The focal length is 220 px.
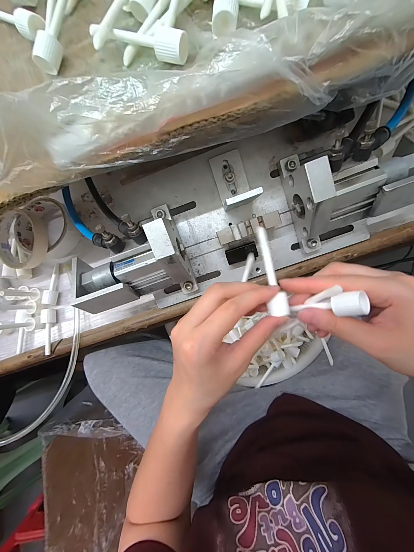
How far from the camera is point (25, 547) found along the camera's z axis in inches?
34.24

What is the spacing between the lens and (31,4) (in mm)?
204

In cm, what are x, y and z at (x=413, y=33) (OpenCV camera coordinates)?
(12.3, -14.4, 13.1)

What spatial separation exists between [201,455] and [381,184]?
1.430 feet

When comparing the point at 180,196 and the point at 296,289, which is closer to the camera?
the point at 296,289

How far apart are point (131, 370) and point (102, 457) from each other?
0.633 m

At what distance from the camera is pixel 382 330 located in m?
0.160

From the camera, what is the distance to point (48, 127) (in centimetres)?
14.3

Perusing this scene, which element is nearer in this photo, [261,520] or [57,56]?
[57,56]

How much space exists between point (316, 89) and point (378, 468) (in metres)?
0.397

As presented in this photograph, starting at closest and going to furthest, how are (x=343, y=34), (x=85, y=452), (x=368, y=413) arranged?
1. (x=343, y=34)
2. (x=368, y=413)
3. (x=85, y=452)

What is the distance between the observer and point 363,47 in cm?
13.5

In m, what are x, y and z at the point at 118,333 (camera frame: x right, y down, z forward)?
(-0.125, 0.081, 0.309)

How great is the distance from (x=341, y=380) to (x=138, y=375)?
1.150ft

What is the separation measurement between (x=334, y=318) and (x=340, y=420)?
27.0 centimetres

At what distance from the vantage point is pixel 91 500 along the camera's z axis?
0.650 metres

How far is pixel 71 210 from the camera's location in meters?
0.250

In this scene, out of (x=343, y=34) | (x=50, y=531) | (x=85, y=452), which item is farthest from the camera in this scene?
(x=85, y=452)

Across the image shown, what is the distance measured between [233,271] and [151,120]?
0.586ft

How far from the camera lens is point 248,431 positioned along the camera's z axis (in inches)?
13.81

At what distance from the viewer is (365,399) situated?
0.358m

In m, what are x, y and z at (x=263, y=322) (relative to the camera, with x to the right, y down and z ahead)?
(0.048, 0.040, 0.186)
